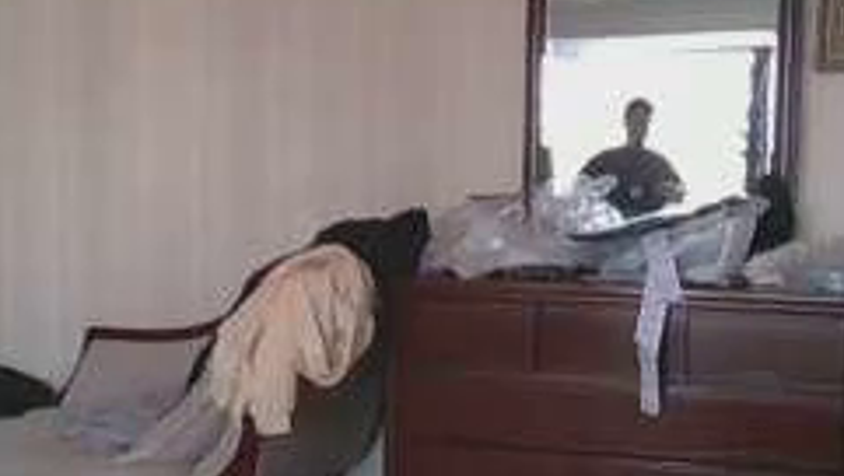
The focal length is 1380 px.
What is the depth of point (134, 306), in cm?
435.2
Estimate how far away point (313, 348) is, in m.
3.227
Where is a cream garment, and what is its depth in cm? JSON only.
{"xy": [306, 323], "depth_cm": 323.4}
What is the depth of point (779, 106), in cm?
345.8
